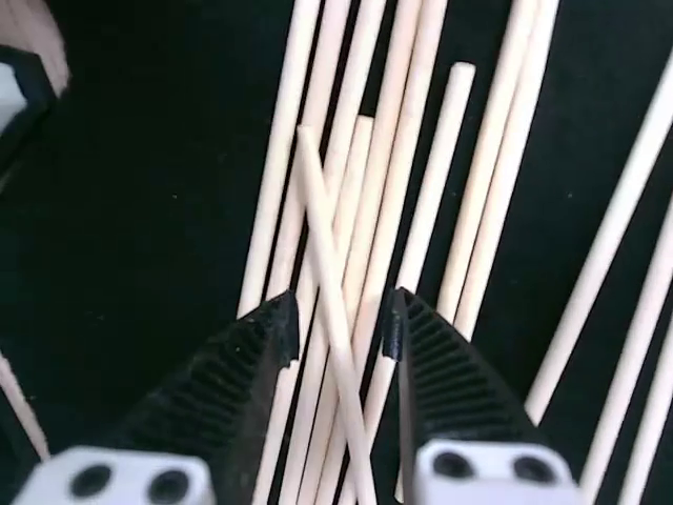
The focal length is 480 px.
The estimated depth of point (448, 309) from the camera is 0.135 m.
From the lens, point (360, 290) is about 0.136 m away.
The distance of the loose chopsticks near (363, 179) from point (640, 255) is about 0.081 m.
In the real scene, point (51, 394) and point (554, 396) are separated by 0.151 m, point to point.
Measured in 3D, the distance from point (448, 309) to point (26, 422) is 0.130 m.
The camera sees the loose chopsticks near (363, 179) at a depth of 0.127 m.
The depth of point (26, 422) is 0.144 m.
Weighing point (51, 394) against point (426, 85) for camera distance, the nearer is point (426, 85).
